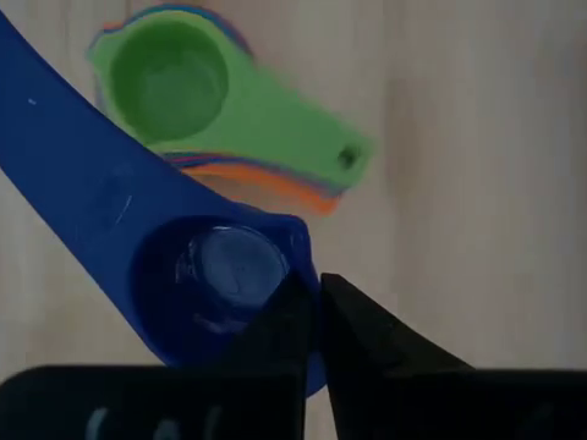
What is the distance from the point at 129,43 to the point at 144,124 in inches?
1.52

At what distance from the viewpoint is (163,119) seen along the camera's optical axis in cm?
18.9

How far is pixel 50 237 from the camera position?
25.2 cm

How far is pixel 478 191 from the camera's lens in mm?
258

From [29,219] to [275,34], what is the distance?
0.655 feet

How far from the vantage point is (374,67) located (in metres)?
0.255

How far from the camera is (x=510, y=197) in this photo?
0.259 m

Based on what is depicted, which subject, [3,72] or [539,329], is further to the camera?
[539,329]

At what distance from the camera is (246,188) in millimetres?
253

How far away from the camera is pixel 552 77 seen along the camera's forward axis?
25.8 cm

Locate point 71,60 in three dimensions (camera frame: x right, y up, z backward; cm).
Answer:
(-14.3, 10.3, -25.0)

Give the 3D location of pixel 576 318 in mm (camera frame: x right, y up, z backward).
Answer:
(185, -65, -261)

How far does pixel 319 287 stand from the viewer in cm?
9.5

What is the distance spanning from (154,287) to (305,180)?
0.109m

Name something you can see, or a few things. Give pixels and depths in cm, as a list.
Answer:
- dark blue plastic measuring cup (121, 232): 9.7 cm

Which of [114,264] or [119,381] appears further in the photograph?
[114,264]

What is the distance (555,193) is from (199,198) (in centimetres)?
25.3

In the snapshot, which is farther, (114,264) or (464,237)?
(464,237)
